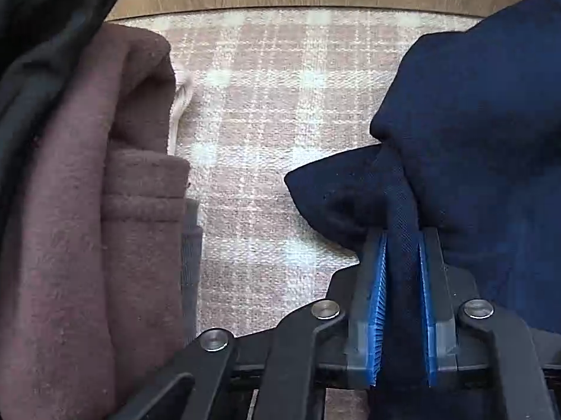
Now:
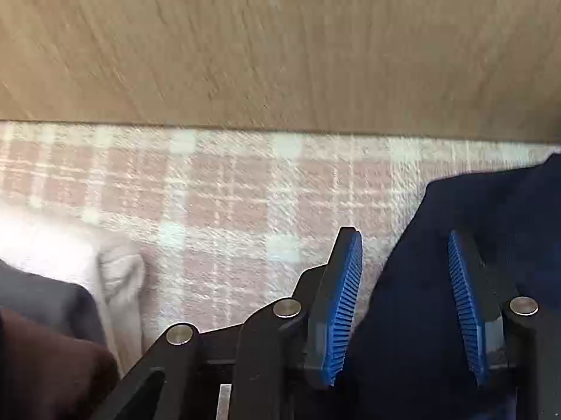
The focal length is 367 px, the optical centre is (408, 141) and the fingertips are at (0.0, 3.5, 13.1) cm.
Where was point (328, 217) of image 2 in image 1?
[350, 57]
